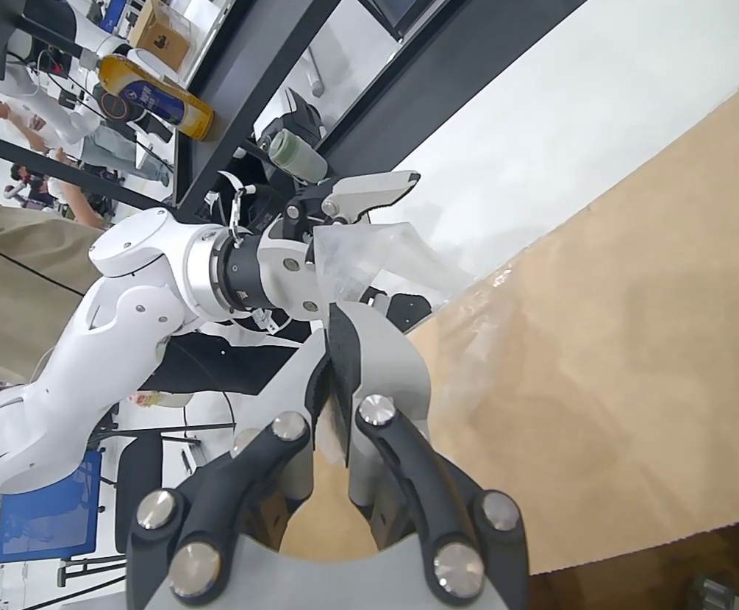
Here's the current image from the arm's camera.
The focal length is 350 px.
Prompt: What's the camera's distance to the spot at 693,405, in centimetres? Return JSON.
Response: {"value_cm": 11.8}

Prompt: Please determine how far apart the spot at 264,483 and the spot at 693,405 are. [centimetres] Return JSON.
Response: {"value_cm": 13.7}

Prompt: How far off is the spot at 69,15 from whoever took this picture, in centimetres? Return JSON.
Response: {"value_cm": 93.0}

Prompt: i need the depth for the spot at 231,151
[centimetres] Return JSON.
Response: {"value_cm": 52.1}

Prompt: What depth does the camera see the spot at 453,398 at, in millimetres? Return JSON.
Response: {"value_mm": 176}

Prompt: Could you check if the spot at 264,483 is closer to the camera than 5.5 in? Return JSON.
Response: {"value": true}

